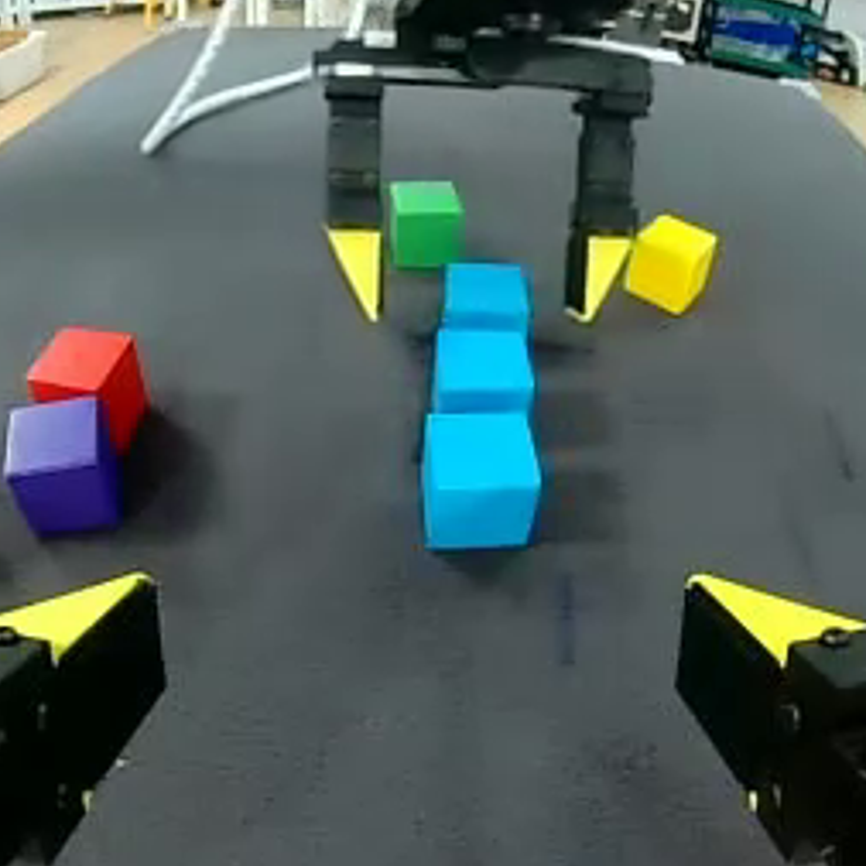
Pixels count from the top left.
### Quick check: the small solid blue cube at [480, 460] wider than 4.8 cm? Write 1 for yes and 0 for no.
0

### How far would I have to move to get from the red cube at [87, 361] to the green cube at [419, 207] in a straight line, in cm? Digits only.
16.2

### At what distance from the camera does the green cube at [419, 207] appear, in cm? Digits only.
32.2

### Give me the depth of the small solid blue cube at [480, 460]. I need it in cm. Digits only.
20.2

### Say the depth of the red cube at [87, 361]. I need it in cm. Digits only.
22.0

